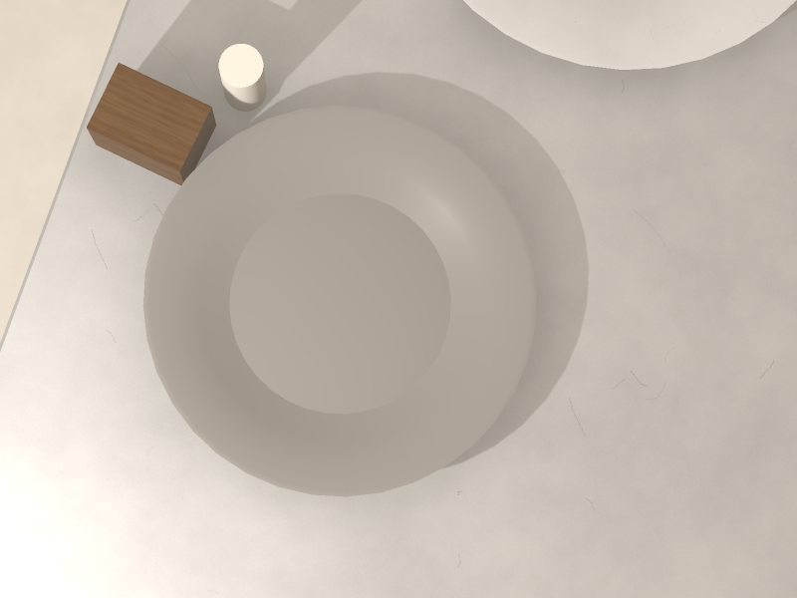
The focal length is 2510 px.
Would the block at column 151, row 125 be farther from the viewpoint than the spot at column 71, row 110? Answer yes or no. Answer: No.
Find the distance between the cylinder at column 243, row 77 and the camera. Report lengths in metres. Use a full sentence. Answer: The camera depth at the cylinder at column 243, row 77 is 1.29 m.
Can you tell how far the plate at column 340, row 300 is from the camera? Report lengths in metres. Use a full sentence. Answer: Seen from the camera, the plate at column 340, row 300 lies at a depth of 1.34 m.
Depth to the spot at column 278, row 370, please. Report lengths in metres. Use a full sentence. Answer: The spot at column 278, row 370 sits 1.34 m from the camera.
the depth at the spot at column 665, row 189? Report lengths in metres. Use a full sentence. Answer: Looking through the camera, the spot at column 665, row 189 is about 1.36 m away.
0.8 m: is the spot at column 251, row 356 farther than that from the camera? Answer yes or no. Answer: Yes.
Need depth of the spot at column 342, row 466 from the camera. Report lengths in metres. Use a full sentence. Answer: The distance between the lens and the spot at column 342, row 466 is 1.32 m.
